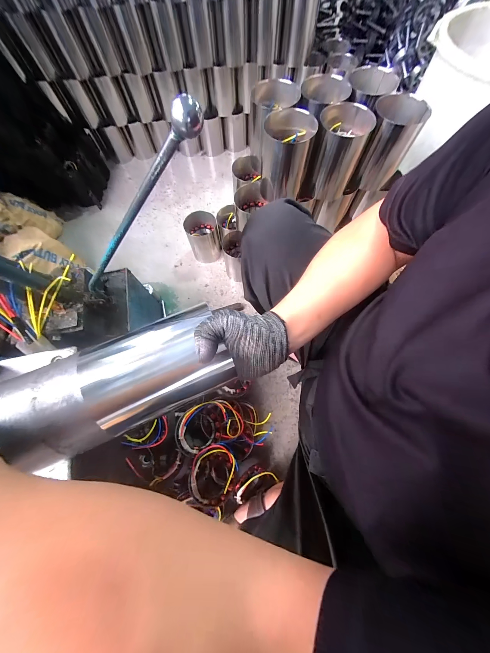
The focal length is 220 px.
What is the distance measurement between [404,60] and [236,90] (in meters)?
0.666

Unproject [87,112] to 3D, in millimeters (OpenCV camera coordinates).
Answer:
(-675, -919, 953)

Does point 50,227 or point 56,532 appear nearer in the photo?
point 56,532

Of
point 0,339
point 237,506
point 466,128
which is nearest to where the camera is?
point 466,128

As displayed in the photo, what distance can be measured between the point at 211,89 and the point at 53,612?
1417mm

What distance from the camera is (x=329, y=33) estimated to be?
102.0 cm

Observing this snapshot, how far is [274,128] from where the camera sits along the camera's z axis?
1.844ft

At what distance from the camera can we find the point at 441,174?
22.3 cm

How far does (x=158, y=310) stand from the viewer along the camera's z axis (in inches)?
31.01

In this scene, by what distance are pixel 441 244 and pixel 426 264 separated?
0.018m

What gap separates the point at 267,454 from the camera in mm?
697

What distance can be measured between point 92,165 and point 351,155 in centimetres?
110.0

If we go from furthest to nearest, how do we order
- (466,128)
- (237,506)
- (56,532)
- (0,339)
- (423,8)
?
1. (423,8)
2. (237,506)
3. (0,339)
4. (466,128)
5. (56,532)

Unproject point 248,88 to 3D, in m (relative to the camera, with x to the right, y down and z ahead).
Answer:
(0.014, -1.025, 0.958)

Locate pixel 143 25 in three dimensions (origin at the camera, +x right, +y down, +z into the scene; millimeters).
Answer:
(-346, -1021, 753)

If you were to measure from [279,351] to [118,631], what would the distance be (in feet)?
0.732

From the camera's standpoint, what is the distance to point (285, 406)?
0.743 metres

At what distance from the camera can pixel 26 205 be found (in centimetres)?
90.4

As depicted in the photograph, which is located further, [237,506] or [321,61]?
[321,61]

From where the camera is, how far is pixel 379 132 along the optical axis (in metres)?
0.519

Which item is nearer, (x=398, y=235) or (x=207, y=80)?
(x=398, y=235)

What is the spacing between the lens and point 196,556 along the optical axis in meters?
0.105

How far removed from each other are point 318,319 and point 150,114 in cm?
127.4
